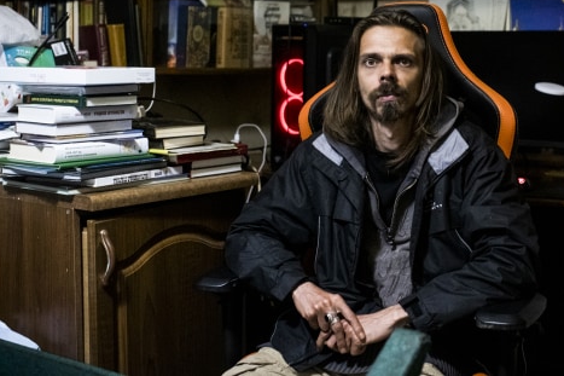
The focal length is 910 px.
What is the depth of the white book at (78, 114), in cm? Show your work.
Opposite edges: (17, 114), (139, 114)
True size ≈ 29.2 cm
Size in the image = 139 - 17 = 122 px
Depth = focal length × true size / size in the image = 910 × 29.2 / 122 = 217.8 cm
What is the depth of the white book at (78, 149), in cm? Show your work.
Opposite edges: (8, 152), (148, 150)
True size ≈ 33.2 cm
Size in the image = √((148 - 8)² + (152 - 150)²) = 140 px
Depth = focal length × true size / size in the image = 910 × 33.2 / 140 = 215.8 cm
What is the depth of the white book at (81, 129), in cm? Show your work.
Opposite edges: (15, 130), (132, 127)
True size ≈ 28.0 cm
Size in the image = √((132 - 15)² + (130 - 127)²) = 117 px
Depth = focal length × true size / size in the image = 910 × 28.0 / 117 = 217.8 cm
